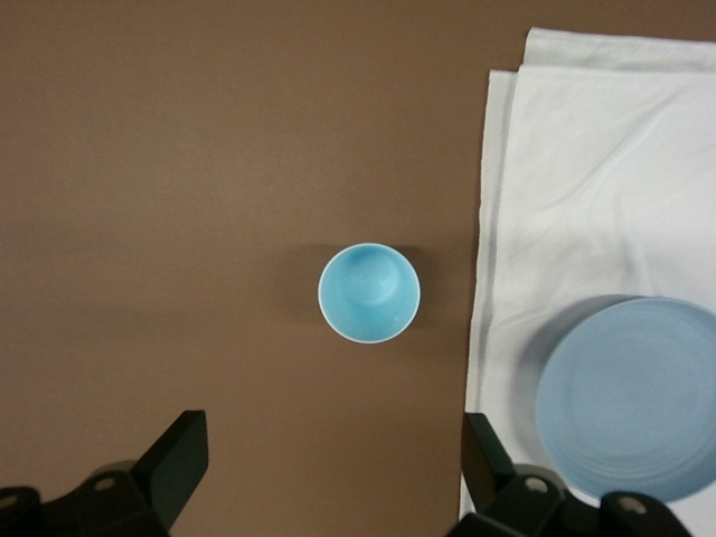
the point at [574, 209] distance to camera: 389 millimetres
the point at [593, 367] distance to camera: 399 millimetres
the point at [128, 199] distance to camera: 395 millimetres
